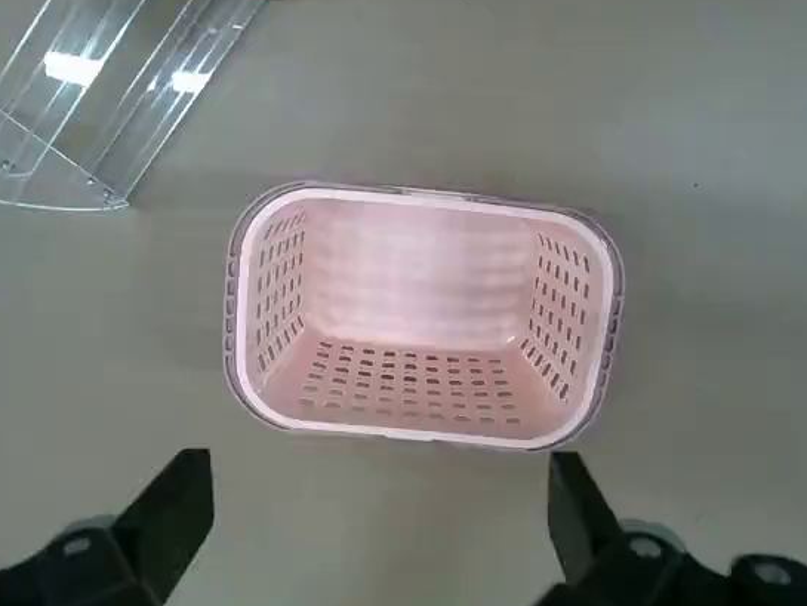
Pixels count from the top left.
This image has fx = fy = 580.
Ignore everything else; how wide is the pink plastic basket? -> Around 0.198m.
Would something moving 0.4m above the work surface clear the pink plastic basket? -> Yes.
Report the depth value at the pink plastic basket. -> Around 0.612m.
